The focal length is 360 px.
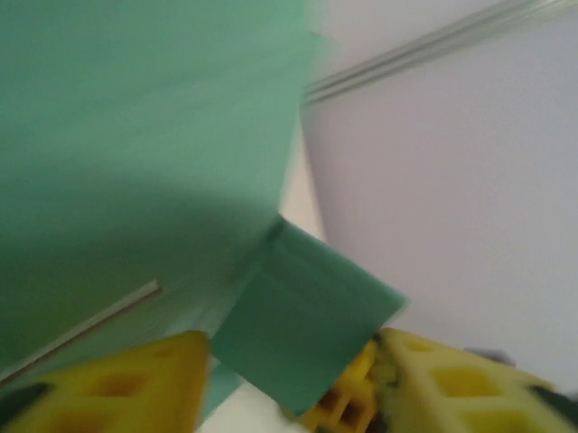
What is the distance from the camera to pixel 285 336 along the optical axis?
9.7 cm

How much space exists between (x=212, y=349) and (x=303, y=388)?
29 mm

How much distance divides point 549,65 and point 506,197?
9.10 inches

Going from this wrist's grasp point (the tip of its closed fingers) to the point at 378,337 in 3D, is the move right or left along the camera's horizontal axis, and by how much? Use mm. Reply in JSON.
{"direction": "right", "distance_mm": 21}

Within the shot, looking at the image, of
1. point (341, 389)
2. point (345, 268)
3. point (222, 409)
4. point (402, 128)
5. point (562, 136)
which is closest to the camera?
point (345, 268)

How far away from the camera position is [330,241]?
747 mm

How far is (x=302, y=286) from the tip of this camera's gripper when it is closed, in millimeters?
16

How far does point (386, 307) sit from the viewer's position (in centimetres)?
8.9

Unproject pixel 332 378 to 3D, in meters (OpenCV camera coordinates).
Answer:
(0.013, 0.044, 0.097)

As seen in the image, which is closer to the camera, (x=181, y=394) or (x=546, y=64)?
(x=181, y=394)

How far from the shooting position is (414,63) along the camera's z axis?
0.682 m

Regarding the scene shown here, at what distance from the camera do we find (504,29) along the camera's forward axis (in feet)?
2.010

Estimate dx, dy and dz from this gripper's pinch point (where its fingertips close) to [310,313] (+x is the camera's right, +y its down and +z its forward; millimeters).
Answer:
(5, -9, 1)

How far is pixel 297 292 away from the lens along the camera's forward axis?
0.094 metres

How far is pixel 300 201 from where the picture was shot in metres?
0.634

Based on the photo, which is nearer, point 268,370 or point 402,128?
point 268,370

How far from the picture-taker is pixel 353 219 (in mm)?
730

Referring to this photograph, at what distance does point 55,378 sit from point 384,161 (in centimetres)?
70.2

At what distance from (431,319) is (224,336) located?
0.640 m

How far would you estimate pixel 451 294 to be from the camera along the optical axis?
643 mm

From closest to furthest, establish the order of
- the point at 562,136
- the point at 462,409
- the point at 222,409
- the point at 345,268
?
1. the point at 462,409
2. the point at 345,268
3. the point at 222,409
4. the point at 562,136

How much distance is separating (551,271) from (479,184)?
183 millimetres

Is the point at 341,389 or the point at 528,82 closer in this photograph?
the point at 341,389

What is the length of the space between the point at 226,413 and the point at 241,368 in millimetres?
268

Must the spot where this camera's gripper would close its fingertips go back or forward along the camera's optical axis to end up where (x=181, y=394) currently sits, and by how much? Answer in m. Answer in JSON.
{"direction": "back", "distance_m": 0.017}

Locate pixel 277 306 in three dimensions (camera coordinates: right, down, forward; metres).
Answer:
(-0.002, 0.024, 0.096)

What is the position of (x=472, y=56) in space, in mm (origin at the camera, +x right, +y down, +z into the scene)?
(344, -295, 645)
